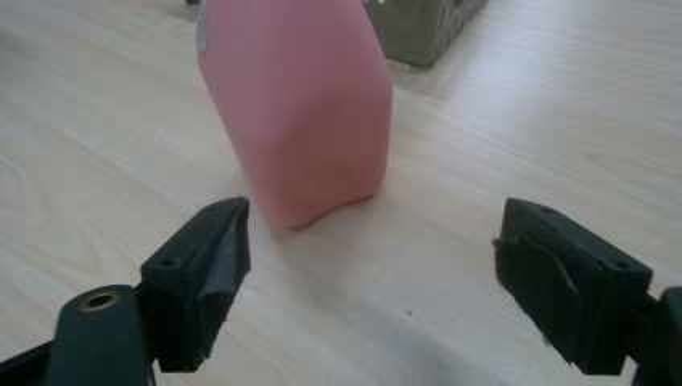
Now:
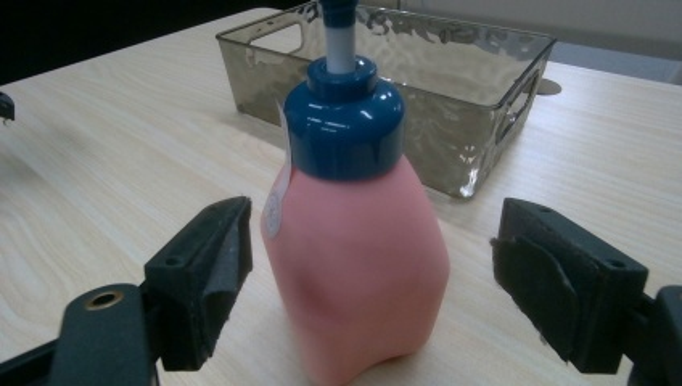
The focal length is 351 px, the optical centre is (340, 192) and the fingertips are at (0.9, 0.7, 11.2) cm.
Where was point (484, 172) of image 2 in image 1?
[444, 37]
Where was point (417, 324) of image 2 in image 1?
[366, 156]
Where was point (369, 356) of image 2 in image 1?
[323, 194]
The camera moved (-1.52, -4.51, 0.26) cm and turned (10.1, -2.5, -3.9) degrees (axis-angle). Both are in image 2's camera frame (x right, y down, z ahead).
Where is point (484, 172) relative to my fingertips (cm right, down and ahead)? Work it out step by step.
Match in image 1: (444, 37)
Lens distortion: small
Without the rotation = (444, 37) rotated by (-10.1, 2.5, 3.9) degrees = (462, 112)
Disparity in y = 112 - 172 = -60 px
Pixels from centre = 112 - 192 = -80 px
Depth = (focal length * move down - pixels from centre * move ahead) / disparity = (351 * (-4.51) - (-80) * 0.26) / (-60) = (-1583.01 - (-20.8)) / (-60) = -1562.21 / (-60) = 26.0 cm
Right of the camera = (x - centre x) * depth / focal length = (484 - 340) * 26.0 / 351 = 10.7 cm
Down from the camera = (y - centre y) * depth / focal length = (172 - 192) * 26.0 / 351 = -1.5 cm
From the fingertips = (right, down, depth) - fingertips = (10.7, -1.5, 26.0) - (0.9, 0.7, 11.2) = (9.8, -2.2, 14.8) cm
If I closed now, would that point be between the fingertips? no
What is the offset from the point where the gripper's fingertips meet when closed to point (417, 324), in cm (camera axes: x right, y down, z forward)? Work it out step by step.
Match in image 1: (366, 156)
Lens distortion: small
Without the rotation = (366, 156) rotated by (-10.1, 2.5, 3.9) degrees = (382, 220)
Disparity in y = 220 - 324 = -104 px
Pixels from centre = 220 - 192 = 28 px
Depth = (focal length * move down - pixels from centre * move ahead) / disparity = (351 * (-4.51) - 28 * 0.26) / (-104) = (-1583.01 - 7.28) / (-104) = -1590.29 / (-104) = 15.3 cm
Right of the camera = (x - centre x) * depth / focal length = (417 - 340) * 15.3 / 351 = 3.4 cm
Down from the camera = (y - centre y) * depth / focal length = (324 - 192) * 15.3 / 351 = 5.8 cm
From the fingertips = (right, down, depth) - fingertips = (3.4, 5.8, 15.3) - (0.9, 0.7, 11.2) = (2.5, 5.1, 4.1) cm
If I closed now, would that point be between the fingertips? no
